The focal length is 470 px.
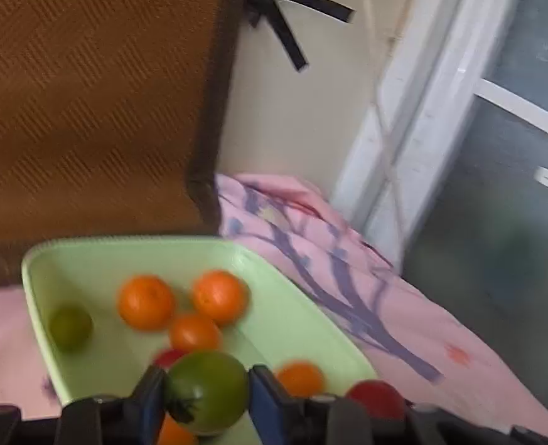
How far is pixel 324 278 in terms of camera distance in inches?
18.01

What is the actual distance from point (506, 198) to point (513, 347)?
187 mm

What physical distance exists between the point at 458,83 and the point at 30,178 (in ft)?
1.644

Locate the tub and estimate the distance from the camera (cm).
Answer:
[278, 321], 31.7 cm

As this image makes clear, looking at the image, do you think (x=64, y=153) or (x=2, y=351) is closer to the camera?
(x=2, y=351)

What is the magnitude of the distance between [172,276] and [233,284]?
44 millimetres

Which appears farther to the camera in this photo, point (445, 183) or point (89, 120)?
point (445, 183)

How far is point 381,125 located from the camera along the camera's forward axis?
23.72 inches

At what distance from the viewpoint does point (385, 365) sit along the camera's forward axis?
0.363m

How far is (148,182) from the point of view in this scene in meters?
0.435

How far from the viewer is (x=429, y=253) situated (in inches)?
24.06

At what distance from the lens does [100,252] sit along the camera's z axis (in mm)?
287

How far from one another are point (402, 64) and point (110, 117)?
15.72 inches

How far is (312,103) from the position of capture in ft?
1.841

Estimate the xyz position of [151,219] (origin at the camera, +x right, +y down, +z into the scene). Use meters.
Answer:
(-0.112, -0.003, 0.422)

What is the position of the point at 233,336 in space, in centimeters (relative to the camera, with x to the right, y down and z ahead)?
(-2.8, 8.1, 32.6)

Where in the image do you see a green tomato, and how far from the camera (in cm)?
(209,391), 13.7 cm

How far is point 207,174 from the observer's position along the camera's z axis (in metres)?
0.478

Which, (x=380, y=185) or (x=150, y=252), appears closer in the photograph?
(x=150, y=252)
